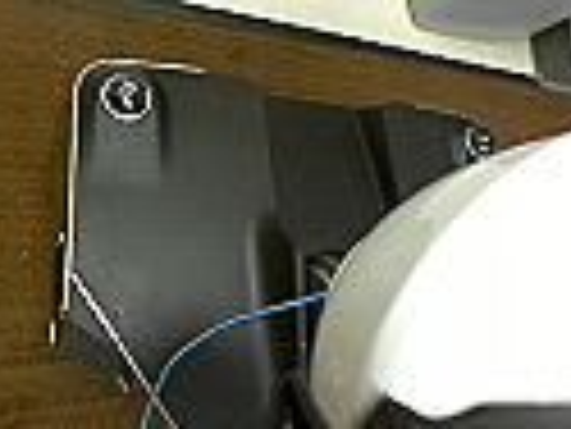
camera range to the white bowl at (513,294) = 14.1 centimetres.
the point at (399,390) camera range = 12.6 centimetres.
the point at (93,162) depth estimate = 42.0 centimetres.
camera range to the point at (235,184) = 48.3 centimetres.
